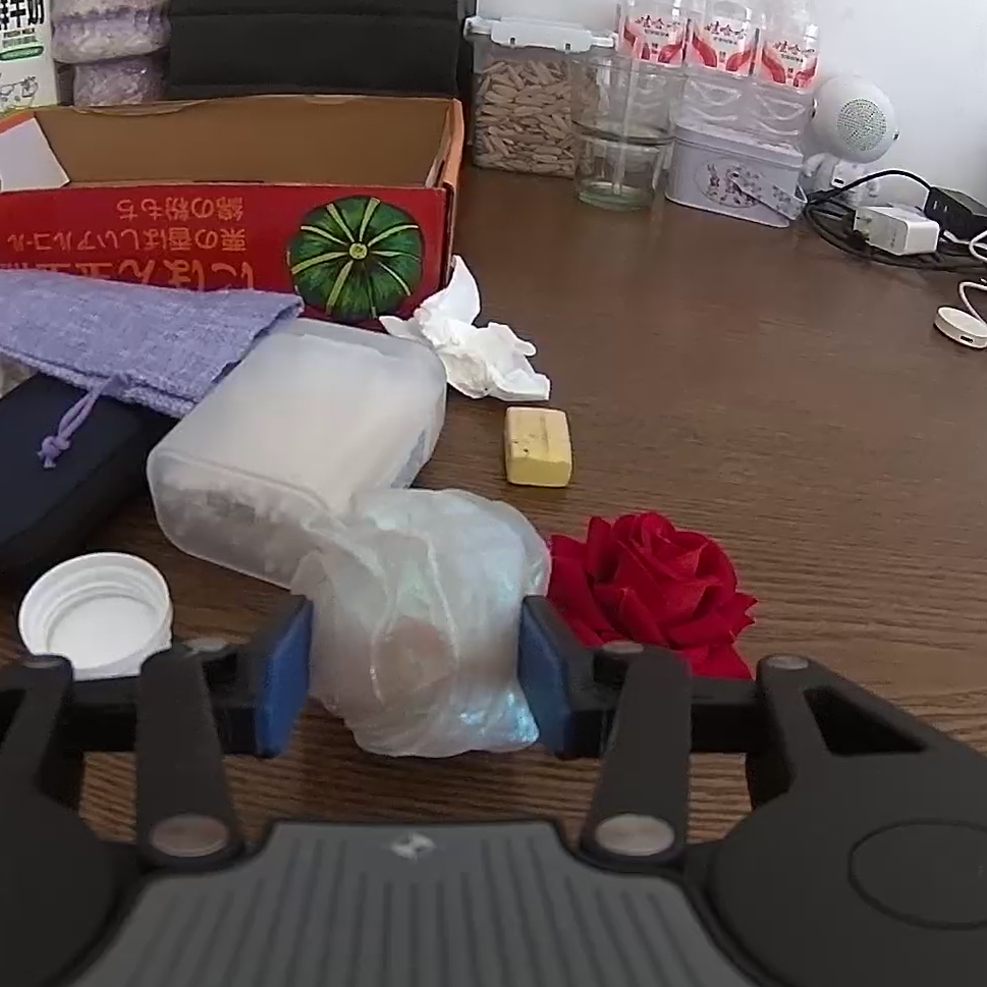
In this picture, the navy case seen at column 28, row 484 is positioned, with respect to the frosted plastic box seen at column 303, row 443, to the left.
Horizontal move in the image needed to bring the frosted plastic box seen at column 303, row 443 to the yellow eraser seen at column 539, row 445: right.
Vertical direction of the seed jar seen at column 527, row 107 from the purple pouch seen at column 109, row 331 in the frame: up
